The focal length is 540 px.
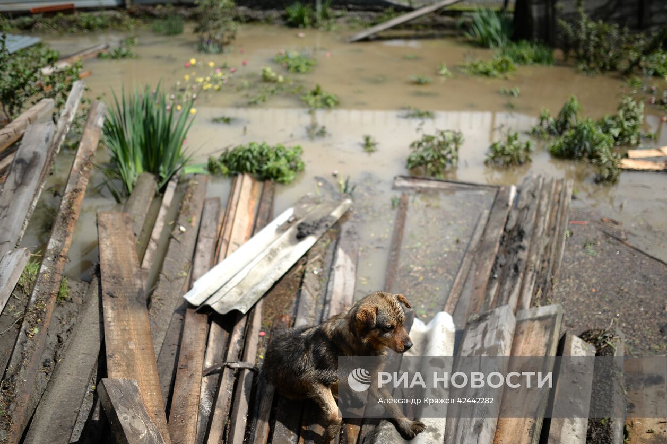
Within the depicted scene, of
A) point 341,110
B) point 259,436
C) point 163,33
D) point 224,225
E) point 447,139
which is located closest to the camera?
point 259,436

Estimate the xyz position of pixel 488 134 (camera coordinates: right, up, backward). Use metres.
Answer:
(2.42, 1.36, -8.34)

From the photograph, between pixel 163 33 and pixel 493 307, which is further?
pixel 163 33

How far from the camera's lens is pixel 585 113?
360 inches

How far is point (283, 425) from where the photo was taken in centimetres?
357

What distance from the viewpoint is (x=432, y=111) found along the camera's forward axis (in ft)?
29.8

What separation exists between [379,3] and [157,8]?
6148 mm

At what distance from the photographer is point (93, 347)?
3.78 m

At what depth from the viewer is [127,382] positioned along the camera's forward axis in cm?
306

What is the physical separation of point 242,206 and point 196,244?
848 mm

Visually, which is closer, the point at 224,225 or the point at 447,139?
the point at 224,225

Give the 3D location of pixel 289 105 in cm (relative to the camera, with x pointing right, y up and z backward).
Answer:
(-75, 199, -914)

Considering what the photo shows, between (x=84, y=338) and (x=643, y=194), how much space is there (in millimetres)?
6572

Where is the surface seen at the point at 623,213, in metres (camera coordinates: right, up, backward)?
(3.50, 0.10, -6.43)

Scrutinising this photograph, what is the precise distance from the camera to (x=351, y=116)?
8.83 meters

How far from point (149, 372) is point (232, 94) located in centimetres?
676

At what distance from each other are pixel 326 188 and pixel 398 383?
133 inches

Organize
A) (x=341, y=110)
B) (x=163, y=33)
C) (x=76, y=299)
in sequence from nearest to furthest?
(x=76, y=299), (x=341, y=110), (x=163, y=33)

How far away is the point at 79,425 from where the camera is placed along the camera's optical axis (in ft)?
11.1

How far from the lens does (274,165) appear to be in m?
6.66

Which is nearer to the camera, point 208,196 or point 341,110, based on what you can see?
point 208,196

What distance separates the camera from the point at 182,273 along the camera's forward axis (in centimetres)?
489

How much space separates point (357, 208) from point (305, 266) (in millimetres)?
1364
